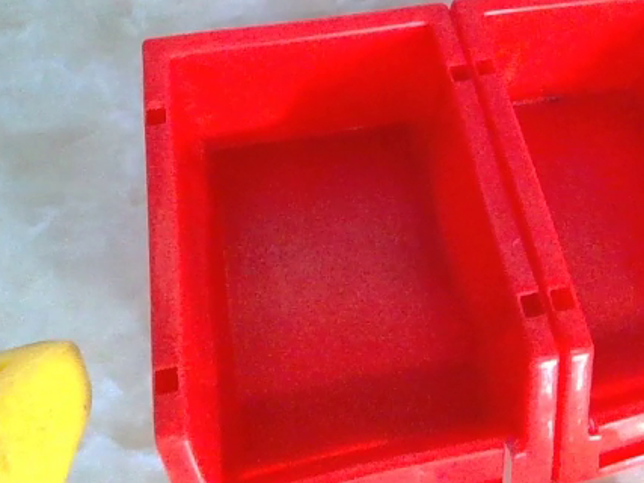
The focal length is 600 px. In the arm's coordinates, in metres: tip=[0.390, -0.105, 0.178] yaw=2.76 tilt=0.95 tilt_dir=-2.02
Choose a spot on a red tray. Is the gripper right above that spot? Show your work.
Red tray: pixel (450, 236)
Where the gripper would land: (345, 435)
Gap right in the picture ≈ 0.043 m
Gap up in the picture ≈ 0.079 m
Picture right, in the arm's axes = (cos(yaw), sin(yaw)) = (cos(2.76), sin(2.76)) = (-0.928, 0.372)
Picture up, in the arm's axes = (-sin(yaw), cos(yaw)) = (-0.372, -0.928)
Move = gap right * picture right + gap up * picture up = 0.043 * (-0.928, 0.372) + 0.079 * (-0.372, -0.928) = (-0.069, -0.057) m
Goal = tip + move = (0.390, -0.105) + (-0.069, -0.057) = (0.321, -0.162) m
Distance to move = sqrt((-0.069)^2 + (-0.057)^2) = 0.089 m
Lined up (within 0.02 m)? 0.089 >= 0.02, so no
